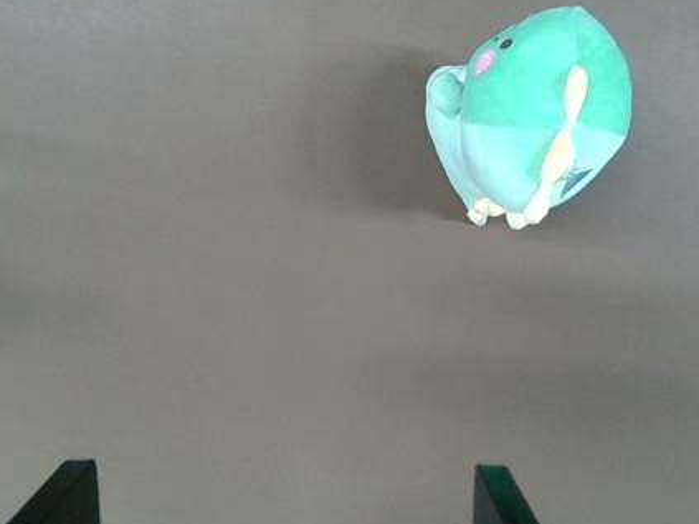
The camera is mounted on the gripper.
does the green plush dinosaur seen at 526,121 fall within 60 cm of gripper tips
yes
